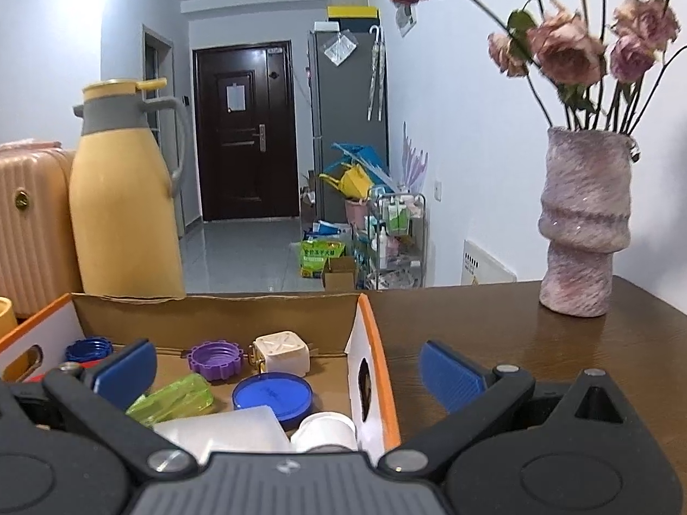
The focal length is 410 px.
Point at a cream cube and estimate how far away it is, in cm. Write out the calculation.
Pixel: (283, 352)
Endpoints: (255, 353), (310, 353)
Span in pixels = 310 - 255 = 55 px
Real span ≈ 5.0 cm
Distance = focal length × real span / span in pixels = 410 × 5.0 / 55 = 37.3 cm
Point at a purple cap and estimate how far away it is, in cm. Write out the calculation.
Pixel: (214, 359)
Endpoints: (188, 364), (243, 358)
Span in pixels = √((243 - 188)² + (364 - 358)²) = 55 px
Real span ≈ 5.3 cm
Distance = focal length × real span / span in pixels = 410 × 5.3 / 55 = 39.5 cm
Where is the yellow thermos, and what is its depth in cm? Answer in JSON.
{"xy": [126, 202], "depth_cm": 44.9}
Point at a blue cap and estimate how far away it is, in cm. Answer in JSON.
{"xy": [88, 349], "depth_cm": 39.1}
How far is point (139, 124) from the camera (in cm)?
46.1
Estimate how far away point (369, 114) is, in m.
2.852
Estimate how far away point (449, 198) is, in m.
1.616
